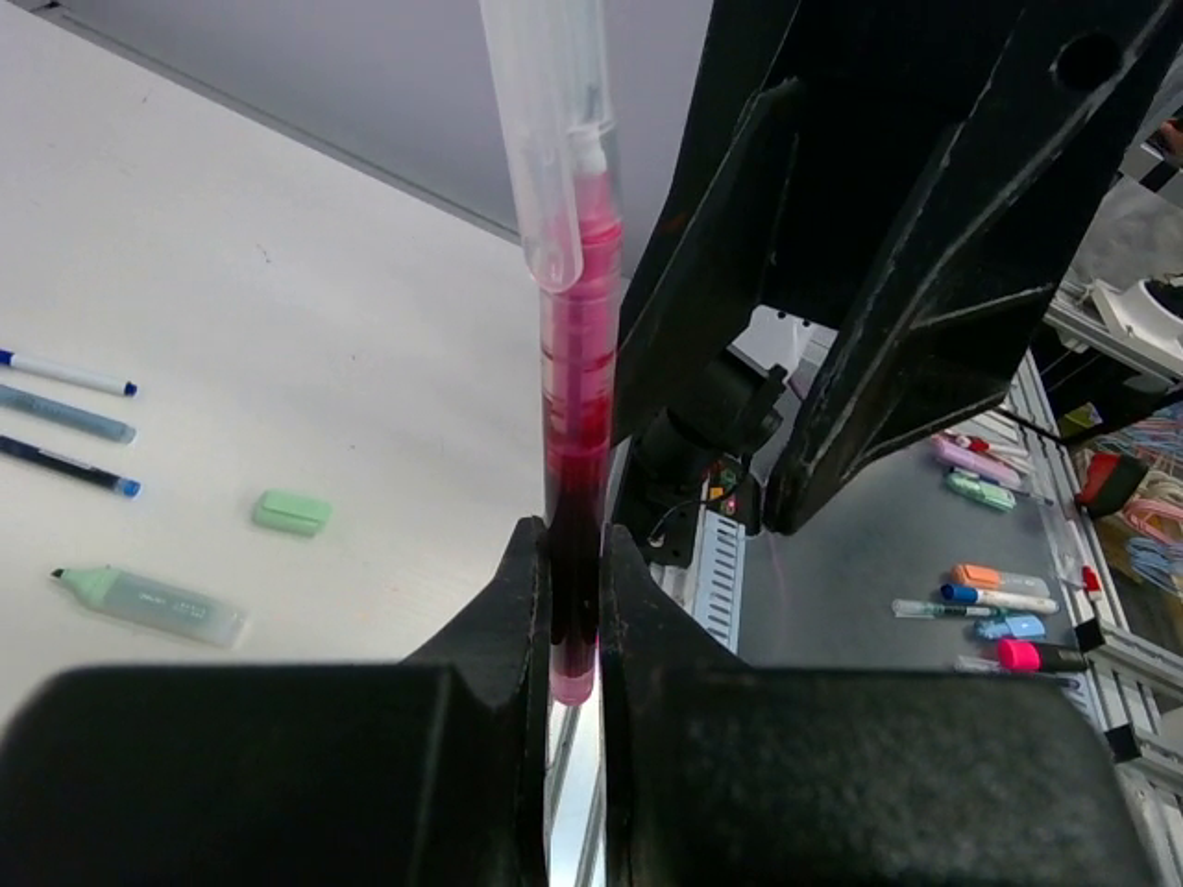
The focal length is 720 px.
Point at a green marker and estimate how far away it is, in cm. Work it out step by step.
Pixel: (124, 595)
Edge pixels: (52, 574), (240, 630)
Apparent size = √((240 - 52)² + (630 - 574)²) = 196 px
True size ≈ 10.4 cm
Distance = focal length · true size / apparent size = 720 · 10.4 / 196 = 38.2 cm
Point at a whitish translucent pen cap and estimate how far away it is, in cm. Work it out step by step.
Pixel: (548, 60)
Edge pixels: (508, 147), (607, 137)
Apparent size = √((607 - 508)² + (147 - 137)²) = 100 px
True size ≈ 1.0 cm
Distance = focal length · true size / apparent size = 720 · 1.0 / 100 = 7.2 cm
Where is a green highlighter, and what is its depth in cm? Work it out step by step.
Pixel: (289, 512)
Edge pixels: (257, 504), (325, 521)
Apparent size = √((325 - 257)² + (521 - 504)²) = 70 px
True size ≈ 4.3 cm
Distance = focal length · true size / apparent size = 720 · 4.3 / 70 = 44.2 cm
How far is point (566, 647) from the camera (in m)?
0.127
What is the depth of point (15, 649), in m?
0.370
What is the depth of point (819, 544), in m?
0.652
